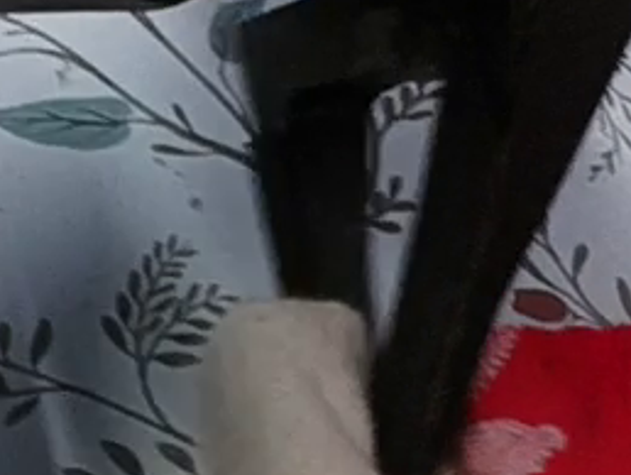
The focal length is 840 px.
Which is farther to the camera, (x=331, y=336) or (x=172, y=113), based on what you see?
(x=172, y=113)

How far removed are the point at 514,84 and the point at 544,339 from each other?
0.060m

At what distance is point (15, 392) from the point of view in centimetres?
12.2

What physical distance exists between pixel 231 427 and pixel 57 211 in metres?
0.071

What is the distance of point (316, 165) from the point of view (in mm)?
125

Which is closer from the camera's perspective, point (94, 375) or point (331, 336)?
point (331, 336)

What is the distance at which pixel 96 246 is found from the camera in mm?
141

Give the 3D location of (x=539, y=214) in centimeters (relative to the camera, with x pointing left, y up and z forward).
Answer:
(-2.6, 0.3, 9.4)

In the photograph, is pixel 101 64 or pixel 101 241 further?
pixel 101 64

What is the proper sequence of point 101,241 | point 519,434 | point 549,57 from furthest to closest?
1. point 101,241
2. point 519,434
3. point 549,57

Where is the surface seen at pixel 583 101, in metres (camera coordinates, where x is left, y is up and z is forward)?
(-0.031, 0.016, 0.092)

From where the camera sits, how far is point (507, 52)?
0.087 metres

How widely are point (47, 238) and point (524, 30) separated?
9.1 cm

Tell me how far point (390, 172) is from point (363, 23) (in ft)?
0.175

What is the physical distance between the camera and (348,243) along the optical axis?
12.1 centimetres

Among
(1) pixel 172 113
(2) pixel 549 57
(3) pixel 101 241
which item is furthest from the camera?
(1) pixel 172 113

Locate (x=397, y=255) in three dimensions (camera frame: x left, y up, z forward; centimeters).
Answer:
(-1.4, -0.3, 14.7)

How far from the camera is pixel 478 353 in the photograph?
0.323 feet

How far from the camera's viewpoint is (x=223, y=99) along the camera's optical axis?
6.51 inches

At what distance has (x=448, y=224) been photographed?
0.094m

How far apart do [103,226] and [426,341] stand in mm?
70

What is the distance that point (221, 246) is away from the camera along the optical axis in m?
0.143
